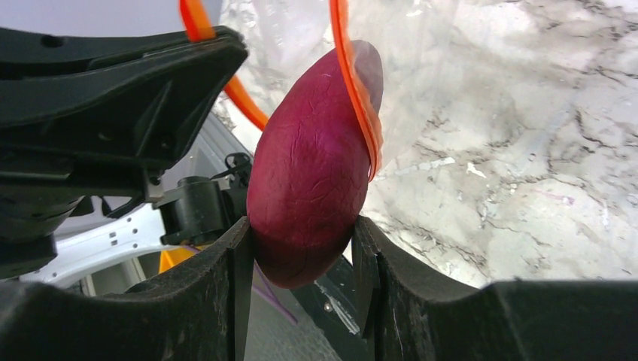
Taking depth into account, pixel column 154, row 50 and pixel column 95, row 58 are 25 millimetres apart.
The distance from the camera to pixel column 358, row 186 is 126 millimetres.
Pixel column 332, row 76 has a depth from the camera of 128 millimetres.
